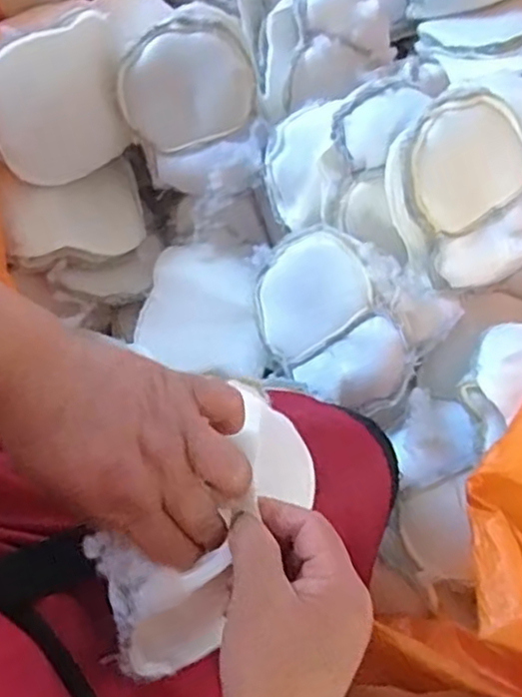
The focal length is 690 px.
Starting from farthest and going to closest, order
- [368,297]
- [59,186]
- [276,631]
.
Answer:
1. [59,186]
2. [368,297]
3. [276,631]

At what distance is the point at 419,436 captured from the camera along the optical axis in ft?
2.121

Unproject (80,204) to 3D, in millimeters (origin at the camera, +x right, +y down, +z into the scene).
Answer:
(-191, -152, 730)

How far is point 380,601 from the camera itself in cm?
65.2

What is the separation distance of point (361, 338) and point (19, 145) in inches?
14.95

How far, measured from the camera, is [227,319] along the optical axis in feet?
2.400

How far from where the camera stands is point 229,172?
69.5 cm

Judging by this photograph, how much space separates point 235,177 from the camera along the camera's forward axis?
0.699 meters

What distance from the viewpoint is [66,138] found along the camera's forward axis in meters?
0.692

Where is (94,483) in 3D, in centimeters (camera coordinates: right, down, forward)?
(-7.9, 6.4, 32.2)

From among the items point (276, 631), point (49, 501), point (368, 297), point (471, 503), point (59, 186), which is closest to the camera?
point (276, 631)

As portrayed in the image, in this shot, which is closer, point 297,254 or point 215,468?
point 215,468

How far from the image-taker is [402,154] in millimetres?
619

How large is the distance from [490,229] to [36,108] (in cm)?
43.9

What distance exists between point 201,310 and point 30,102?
259 millimetres

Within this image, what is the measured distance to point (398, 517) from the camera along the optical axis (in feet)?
2.134

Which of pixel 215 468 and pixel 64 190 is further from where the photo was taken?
pixel 64 190

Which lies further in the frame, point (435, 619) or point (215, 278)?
point (215, 278)

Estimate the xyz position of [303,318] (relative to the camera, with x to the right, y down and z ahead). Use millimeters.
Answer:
(41, -29, 675)

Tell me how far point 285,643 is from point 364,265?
39.9cm

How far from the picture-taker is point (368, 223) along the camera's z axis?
2.213 feet

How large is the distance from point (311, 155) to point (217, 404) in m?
0.390

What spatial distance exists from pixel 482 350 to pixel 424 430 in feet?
0.290
